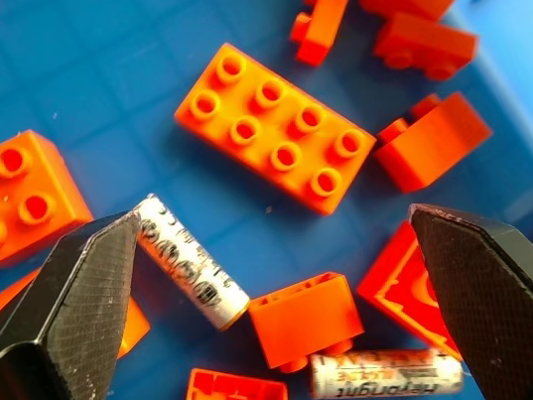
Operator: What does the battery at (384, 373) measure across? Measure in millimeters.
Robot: Just about 13 millimeters.
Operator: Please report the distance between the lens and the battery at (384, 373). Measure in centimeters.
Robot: Its depth is about 12.0 centimeters.
